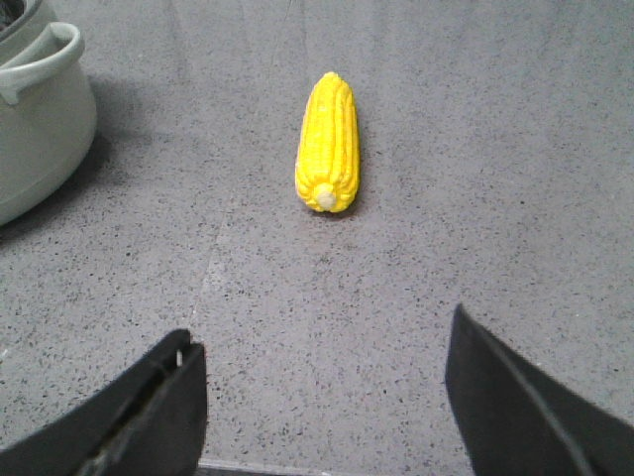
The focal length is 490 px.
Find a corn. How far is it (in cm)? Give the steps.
Location: (329, 144)
Edges: (300, 142), (360, 142)
Apparent size = 360 - 300 = 60 px
True size ~ 5.0 cm
Depth = focal length * true size / apparent size = 490 * 5.0 / 60 = 40.8 cm
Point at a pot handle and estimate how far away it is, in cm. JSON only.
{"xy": [35, 59], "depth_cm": 33.2}
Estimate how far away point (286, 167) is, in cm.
42.8
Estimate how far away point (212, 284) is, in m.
0.343
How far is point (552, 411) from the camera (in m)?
0.075
